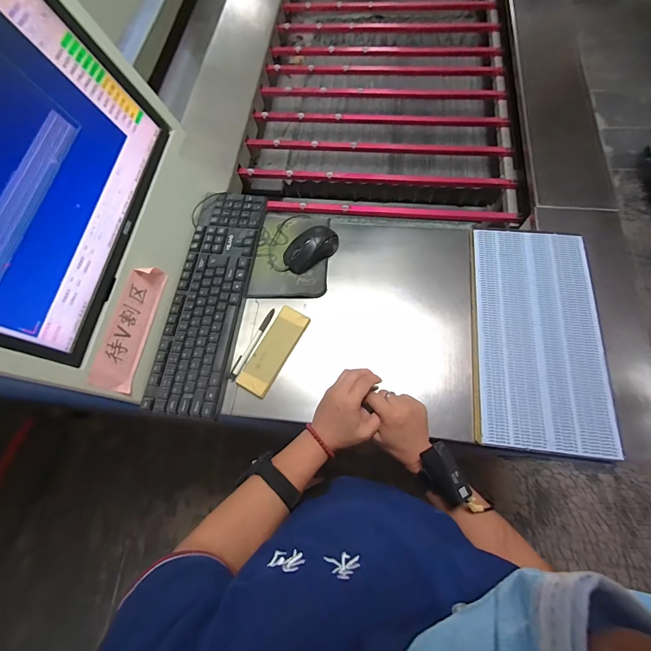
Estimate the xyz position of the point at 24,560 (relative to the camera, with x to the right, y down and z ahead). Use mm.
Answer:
(-1093, 853, 1198)

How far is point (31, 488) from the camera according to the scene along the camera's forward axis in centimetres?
135.6

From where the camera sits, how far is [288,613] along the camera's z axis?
7.33 inches

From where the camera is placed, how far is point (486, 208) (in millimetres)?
1033

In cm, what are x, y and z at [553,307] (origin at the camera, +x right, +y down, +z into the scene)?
(37.8, -3.0, 55.6)

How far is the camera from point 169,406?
517 mm

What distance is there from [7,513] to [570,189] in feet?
7.165

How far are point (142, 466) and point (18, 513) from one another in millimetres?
507

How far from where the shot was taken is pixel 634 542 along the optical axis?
121.2 cm

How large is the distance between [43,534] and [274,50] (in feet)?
6.302

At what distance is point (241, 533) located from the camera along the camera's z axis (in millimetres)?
376

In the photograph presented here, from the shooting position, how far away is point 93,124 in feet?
1.594

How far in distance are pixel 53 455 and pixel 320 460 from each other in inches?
60.32

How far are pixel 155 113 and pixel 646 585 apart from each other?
1.979 metres

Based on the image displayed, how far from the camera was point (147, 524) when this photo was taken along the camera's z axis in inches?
52.10

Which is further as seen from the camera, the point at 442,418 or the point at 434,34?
the point at 434,34

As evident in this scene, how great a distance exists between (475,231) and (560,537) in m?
1.265

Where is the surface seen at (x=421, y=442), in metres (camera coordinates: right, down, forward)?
(0.133, 0.163, 0.466)

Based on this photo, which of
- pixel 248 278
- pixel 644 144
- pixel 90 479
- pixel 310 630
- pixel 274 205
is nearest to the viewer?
pixel 310 630

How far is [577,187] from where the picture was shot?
69.5 centimetres

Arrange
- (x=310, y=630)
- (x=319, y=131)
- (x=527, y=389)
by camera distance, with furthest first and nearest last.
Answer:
(x=319, y=131) > (x=527, y=389) > (x=310, y=630)

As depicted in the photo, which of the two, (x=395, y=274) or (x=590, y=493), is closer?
(x=395, y=274)

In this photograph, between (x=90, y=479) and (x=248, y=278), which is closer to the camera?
(x=248, y=278)
